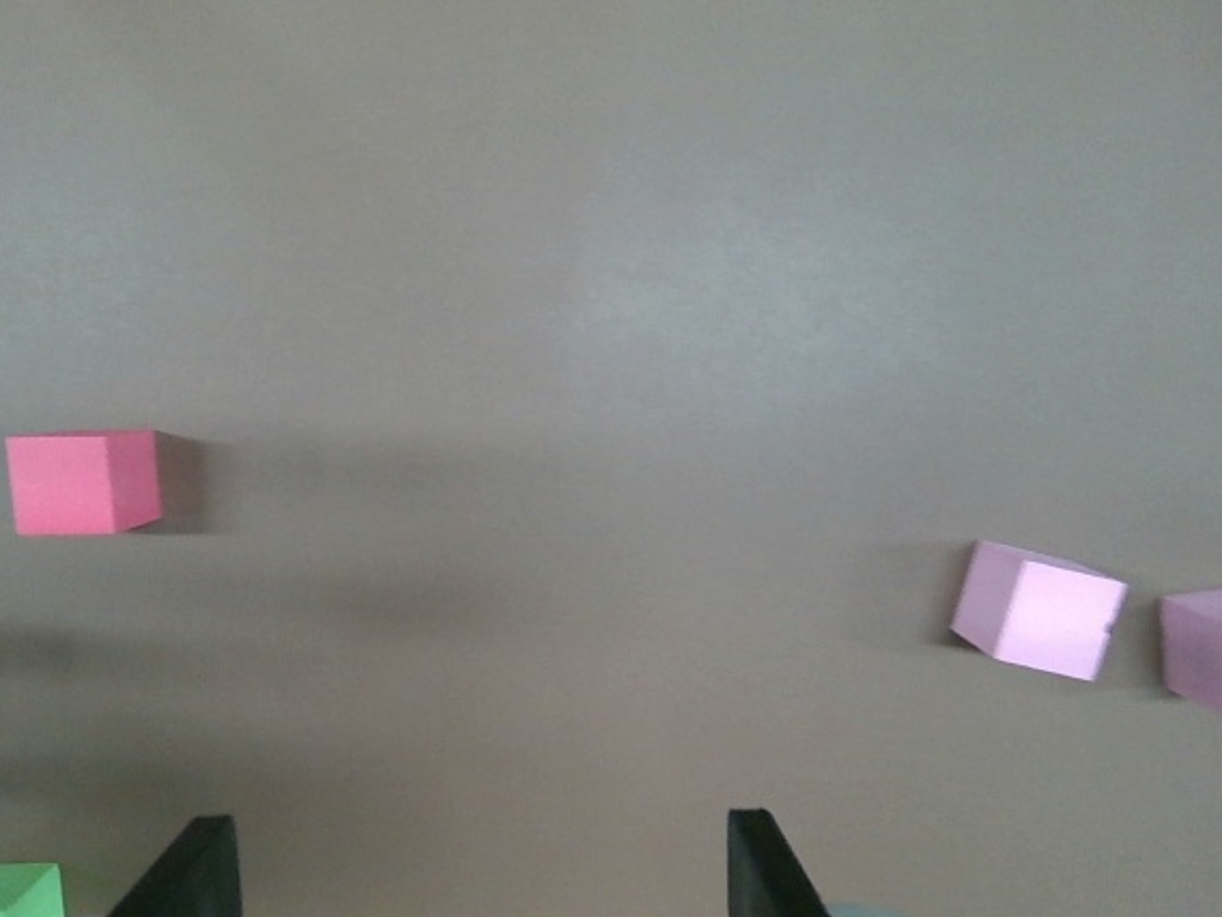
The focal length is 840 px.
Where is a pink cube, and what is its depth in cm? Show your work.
Pixel: (1040, 612)
Opposite edges: (1022, 664), (1053, 559)
Size in pixels = sqrt((1053 - 1022)**2 + (664 - 559)**2) = 109 px
Physical size ~ 6.4 cm
Distance = focal length * physical size / size in pixels = 840 * 6.4 / 109 = 49.3 cm
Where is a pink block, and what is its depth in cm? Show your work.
Pixel: (1192, 618)
Opposite edges: (1191, 595), (1191, 698)
Size in pixels = 698 - 595 = 103 px
Physical size ~ 6.6 cm
Distance = focal length * physical size / size in pixels = 840 * 6.6 / 103 = 53.8 cm
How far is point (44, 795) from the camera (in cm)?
59.3
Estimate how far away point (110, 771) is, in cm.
58.7
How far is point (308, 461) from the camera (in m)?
0.54
